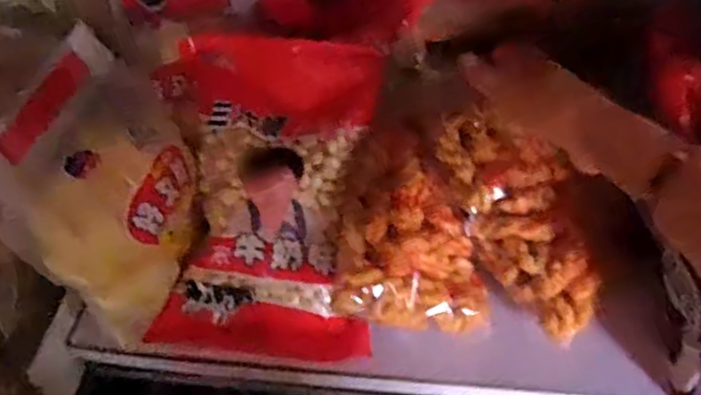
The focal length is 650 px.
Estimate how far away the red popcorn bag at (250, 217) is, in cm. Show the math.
Endpoints: (264, 36), (264, 355)
True size ≈ 27.4 cm
Size in the image = 355 - 36 = 319 px
Distance from the camera = focal length · true size / size in the image = 650 · 27.4 / 319 = 55.8 cm
